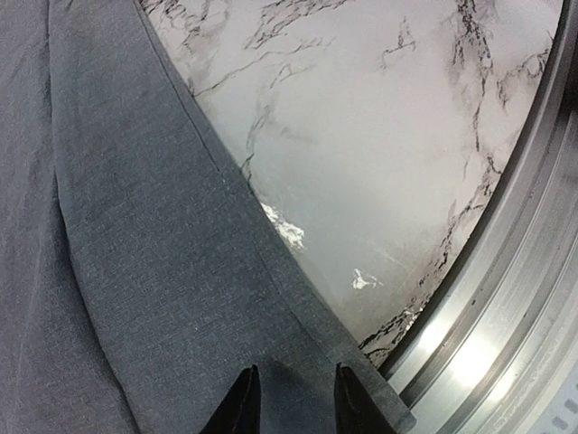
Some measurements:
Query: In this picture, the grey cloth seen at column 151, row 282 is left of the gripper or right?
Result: left
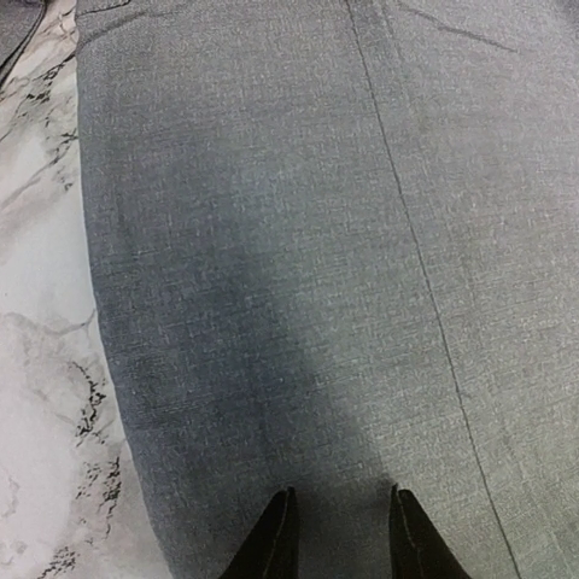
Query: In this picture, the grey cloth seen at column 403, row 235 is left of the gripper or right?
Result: right
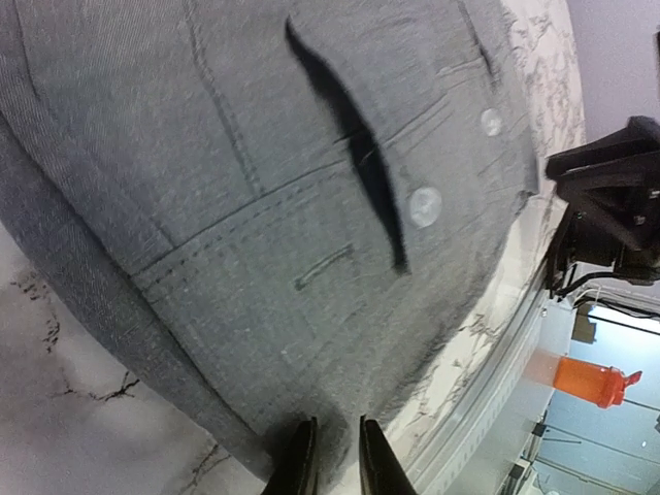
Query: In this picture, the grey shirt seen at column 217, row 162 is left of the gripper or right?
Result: left
